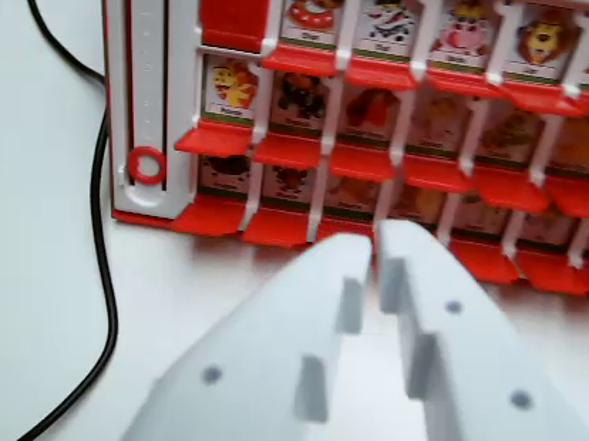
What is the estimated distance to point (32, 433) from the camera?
220 mm

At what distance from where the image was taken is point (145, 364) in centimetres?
24.0

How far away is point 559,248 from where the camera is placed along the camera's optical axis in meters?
0.234

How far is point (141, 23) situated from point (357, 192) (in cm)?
12.1

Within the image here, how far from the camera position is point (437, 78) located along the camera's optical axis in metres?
0.188

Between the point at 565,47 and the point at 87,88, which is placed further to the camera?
the point at 87,88

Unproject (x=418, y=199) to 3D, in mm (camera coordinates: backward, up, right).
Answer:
(-233, 10, 60)

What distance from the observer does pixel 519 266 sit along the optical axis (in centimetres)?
22.9

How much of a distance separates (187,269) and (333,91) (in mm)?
116

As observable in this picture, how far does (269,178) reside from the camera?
23.9 cm

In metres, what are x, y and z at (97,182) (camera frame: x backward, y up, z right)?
(-0.248, 0.019, -0.097)

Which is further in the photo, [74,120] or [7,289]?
[74,120]

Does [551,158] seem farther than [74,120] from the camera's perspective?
No

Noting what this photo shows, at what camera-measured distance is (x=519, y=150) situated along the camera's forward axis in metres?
0.213

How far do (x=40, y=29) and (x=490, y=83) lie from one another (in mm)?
256

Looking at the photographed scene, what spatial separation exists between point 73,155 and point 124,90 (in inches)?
2.81

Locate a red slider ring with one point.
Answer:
(147, 167)

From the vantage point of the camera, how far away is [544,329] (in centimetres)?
24.1

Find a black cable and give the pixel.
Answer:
[105,283]
